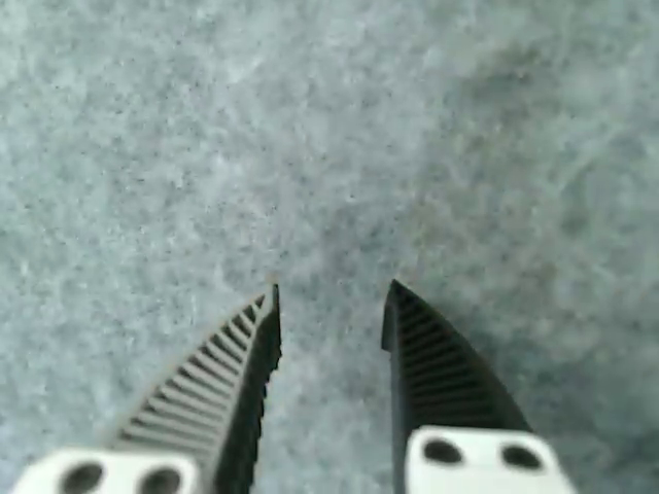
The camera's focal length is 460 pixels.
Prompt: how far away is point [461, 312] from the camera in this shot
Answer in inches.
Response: 5in.

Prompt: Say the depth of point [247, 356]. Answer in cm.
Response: 10cm.

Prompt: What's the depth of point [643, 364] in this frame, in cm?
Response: 13cm.

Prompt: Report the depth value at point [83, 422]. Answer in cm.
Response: 15cm.

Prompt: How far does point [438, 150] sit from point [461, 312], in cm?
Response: 5cm.

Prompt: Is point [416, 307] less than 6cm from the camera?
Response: No.

